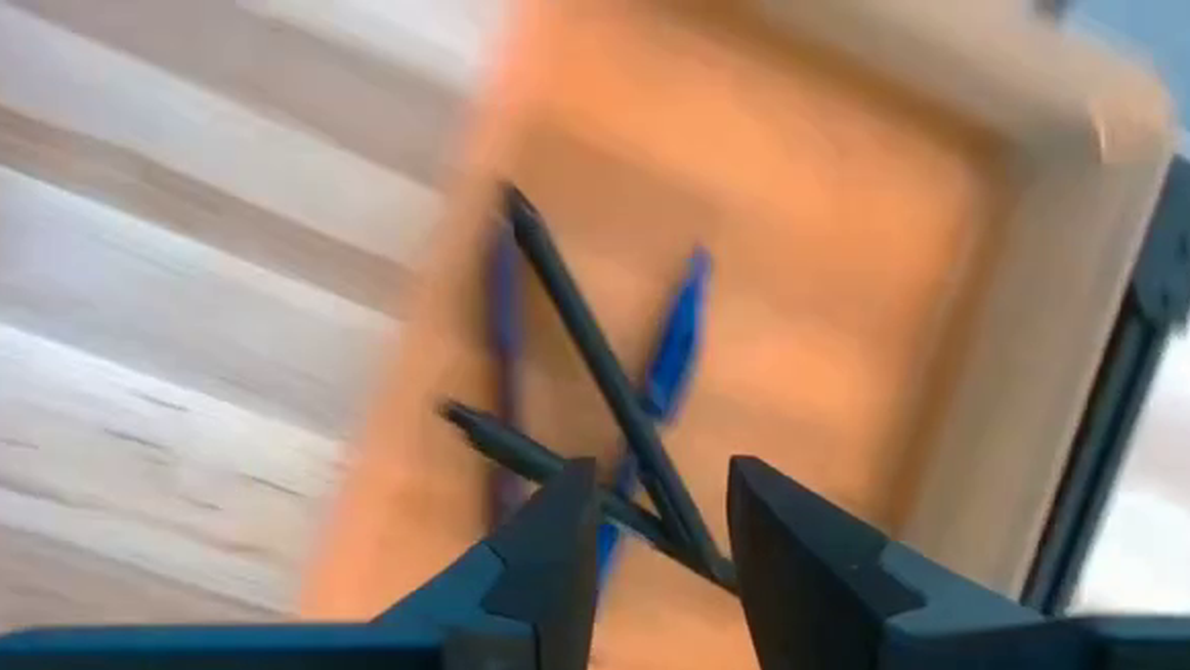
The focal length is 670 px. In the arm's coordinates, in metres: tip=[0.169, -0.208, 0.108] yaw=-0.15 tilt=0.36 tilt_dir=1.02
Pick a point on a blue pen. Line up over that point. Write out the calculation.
Blue pen: pixel (666, 378)
Where the gripper would land: (588, 415)
Offset right in the image ≈ 0.026 m
Offset up in the image ≈ 0.013 m
Image right, in the arm's axes = (cos(yaw), sin(yaw)) = (cos(-0.15), sin(-0.15)) = (0.989, -0.149)
Image up, in the arm's axes = (-sin(yaw), cos(yaw)) = (0.149, 0.989)
Move = offset right * image right + offset up * image up = 0.026 * (0.989, -0.149) + 0.013 * (0.149, 0.989) = (0.028, 0.009) m
Target = tip + move = (0.169, -0.208) + (0.028, 0.009) = (0.197, -0.199) m
Length of the move = sqrt(0.028^2 + 0.009^2) = 0.029 m
Lined up to begin with (within 0.02 m)? 0.029 >= 0.02, so no
